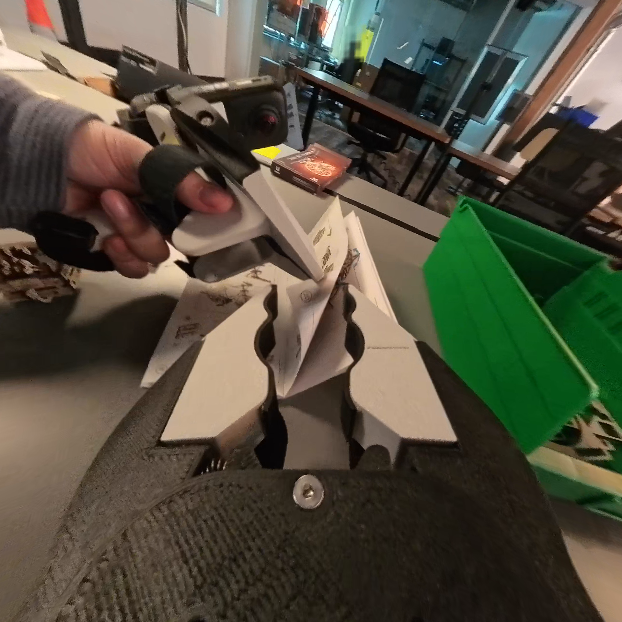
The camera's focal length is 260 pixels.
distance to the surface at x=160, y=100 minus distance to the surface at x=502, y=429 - 4 inches
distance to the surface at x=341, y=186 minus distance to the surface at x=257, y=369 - 17 inches
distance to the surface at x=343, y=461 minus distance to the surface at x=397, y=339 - 3 inches
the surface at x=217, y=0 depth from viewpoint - 143 inches
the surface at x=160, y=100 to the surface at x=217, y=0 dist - 220 inches
